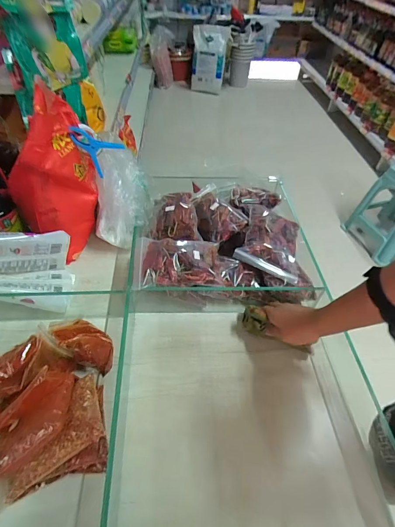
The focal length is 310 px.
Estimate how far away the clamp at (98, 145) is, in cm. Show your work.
Opposite edges: (71, 126), (102, 178)
Real size ≈ 13.1 cm
Size in pixels = √((102 - 71)² + (178 - 126)²) = 61 px
Depth = focal length · real size / size in pixels = 310 · 13.1 / 61 = 66.6 cm
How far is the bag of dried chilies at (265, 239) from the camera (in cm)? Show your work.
Opposite edges: (234, 250), (298, 280)
Real size ≈ 15.3 cm
Size in pixels = √((298 - 234)² + (280 - 250)²) = 71 px
Depth = focal length · real size / size in pixels = 310 · 15.3 / 71 = 66.8 cm
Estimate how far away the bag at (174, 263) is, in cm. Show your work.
Opposite edges: (139, 265), (219, 264)
Real size ≈ 16.1 cm
Size in pixels = √((219 - 139)² + (265 - 264)²) = 80 px
Depth = focal length · real size / size in pixels = 310 · 16.1 / 80 = 62.4 cm
